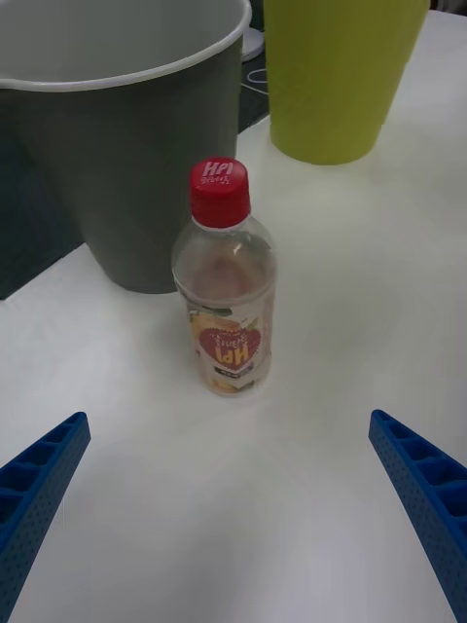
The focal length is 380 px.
[request] So how far away from us is the spot at pixel <74, 300> in this picture (centimetres)?
[reply] It's about 41.7cm away.
[request] The spot at pixel <114, 324> nearer to the lens than the spot at pixel <132, 412>? Answer yes or no.
[reply] No.
[request] What's the distance from my viewpoint to the spot at pixel <45, 358> (centimetres)?
[reply] 37.6cm or so.
[request] What is the true 3D distance from the spot at pixel <120, 87> to the spot at pixel <132, 412> (centimetres)?
[reply] My estimate is 25.1cm.
